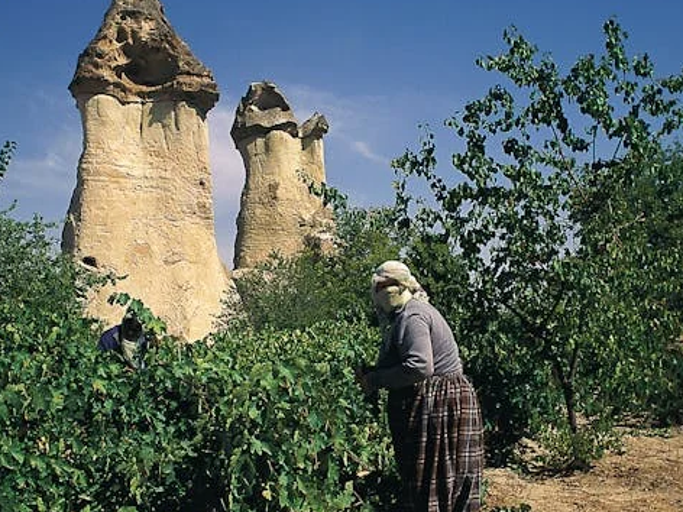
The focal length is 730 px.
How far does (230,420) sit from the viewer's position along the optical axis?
3.14 metres

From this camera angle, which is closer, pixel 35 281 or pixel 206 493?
pixel 206 493

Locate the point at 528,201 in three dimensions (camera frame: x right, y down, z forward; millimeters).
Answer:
(1725, -502, 6967)

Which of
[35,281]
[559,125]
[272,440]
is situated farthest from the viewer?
[35,281]

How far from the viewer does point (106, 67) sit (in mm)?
21781

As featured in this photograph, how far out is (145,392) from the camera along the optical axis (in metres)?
3.37

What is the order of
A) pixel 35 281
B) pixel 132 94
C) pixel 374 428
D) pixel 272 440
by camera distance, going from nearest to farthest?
pixel 272 440, pixel 374 428, pixel 35 281, pixel 132 94

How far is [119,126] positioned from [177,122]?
73.4 inches

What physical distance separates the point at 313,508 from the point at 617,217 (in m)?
4.94

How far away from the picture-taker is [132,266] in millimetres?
21079

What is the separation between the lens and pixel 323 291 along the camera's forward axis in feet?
63.6

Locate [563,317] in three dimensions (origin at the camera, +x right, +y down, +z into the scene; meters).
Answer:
(2.04, 0.57, 6.95)

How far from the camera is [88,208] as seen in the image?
20.9m

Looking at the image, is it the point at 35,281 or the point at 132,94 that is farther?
the point at 132,94

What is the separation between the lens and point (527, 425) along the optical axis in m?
7.50

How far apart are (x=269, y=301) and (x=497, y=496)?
1375 cm

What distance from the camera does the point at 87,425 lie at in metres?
3.30

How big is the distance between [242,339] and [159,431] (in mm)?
4687

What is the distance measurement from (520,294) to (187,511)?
4.59 metres

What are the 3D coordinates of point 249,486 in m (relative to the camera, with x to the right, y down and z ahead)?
(-0.40, 0.99, 3.09)

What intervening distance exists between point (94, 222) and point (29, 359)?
1833 cm

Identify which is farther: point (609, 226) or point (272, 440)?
point (609, 226)

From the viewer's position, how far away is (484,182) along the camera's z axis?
709 cm
